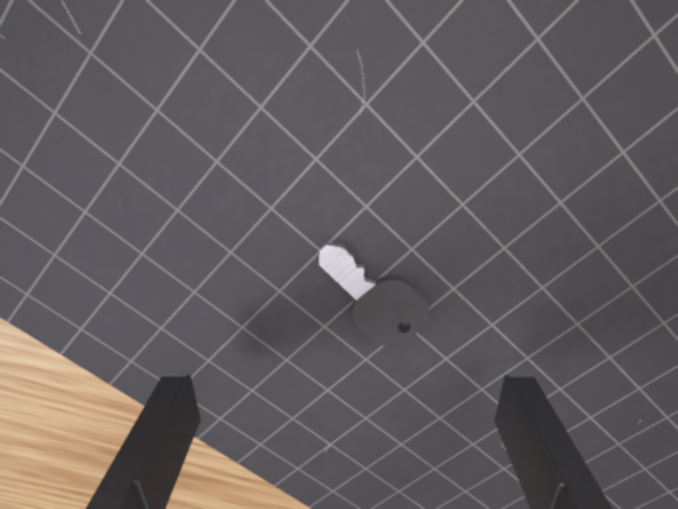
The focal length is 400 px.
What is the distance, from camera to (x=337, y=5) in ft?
0.288

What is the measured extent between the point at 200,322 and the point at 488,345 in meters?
0.091

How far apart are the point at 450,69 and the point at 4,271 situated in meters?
0.137

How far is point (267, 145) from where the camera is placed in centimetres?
10.1

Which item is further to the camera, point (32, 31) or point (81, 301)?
point (81, 301)

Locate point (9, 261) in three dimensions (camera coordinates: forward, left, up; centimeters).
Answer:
(11.6, 9.7, -0.2)

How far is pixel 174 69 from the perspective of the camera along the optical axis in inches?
3.69

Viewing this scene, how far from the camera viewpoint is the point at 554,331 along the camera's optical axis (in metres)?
0.122

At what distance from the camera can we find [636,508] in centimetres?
15.6

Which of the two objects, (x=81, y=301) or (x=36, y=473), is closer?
(x=81, y=301)

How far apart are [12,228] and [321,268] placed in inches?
3.46

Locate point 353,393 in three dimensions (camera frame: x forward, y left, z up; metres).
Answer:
(0.134, -0.005, -0.047)

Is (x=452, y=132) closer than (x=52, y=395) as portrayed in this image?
Yes

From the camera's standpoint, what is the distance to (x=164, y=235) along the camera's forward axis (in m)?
0.112

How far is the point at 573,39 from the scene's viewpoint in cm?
8.9

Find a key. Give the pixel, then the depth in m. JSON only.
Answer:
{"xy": [377, 298], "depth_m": 0.115}

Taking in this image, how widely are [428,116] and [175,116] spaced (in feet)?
0.205

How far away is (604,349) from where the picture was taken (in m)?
0.125
